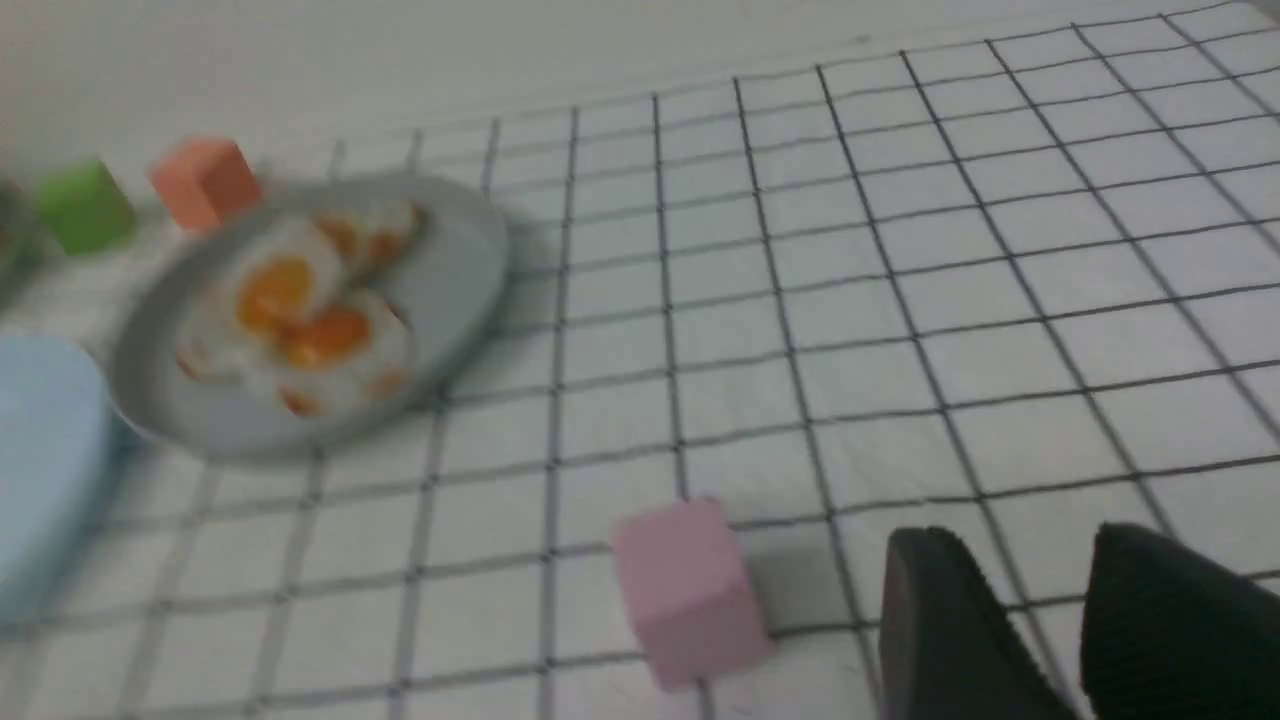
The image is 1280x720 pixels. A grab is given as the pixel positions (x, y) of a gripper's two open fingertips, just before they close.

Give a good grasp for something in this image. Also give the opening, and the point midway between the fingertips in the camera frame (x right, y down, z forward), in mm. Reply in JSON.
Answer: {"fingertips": [[597, 637], [781, 581]], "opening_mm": 57, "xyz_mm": [9, 69, 270]}

